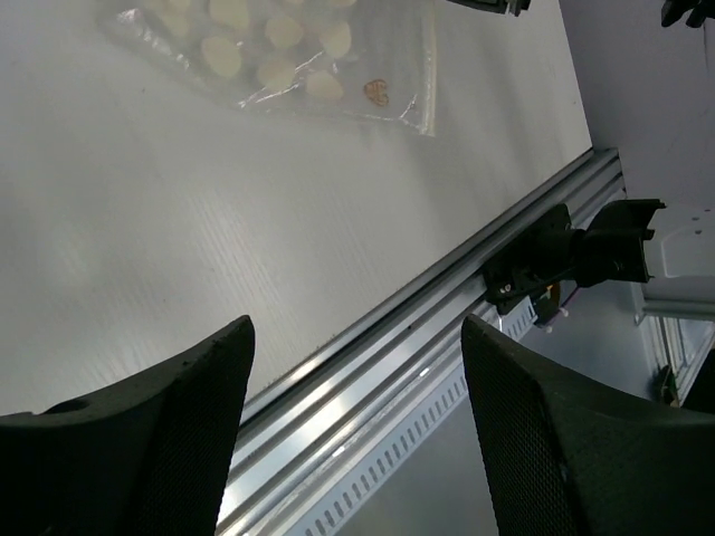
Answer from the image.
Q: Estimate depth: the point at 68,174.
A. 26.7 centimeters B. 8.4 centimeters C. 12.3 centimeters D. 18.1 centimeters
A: A. 26.7 centimeters
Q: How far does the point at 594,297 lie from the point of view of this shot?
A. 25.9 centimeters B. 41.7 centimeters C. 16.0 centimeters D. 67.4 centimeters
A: D. 67.4 centimeters
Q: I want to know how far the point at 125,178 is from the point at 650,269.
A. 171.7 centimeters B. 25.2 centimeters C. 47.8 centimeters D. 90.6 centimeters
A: C. 47.8 centimeters
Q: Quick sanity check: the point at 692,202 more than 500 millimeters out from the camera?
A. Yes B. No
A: A. Yes
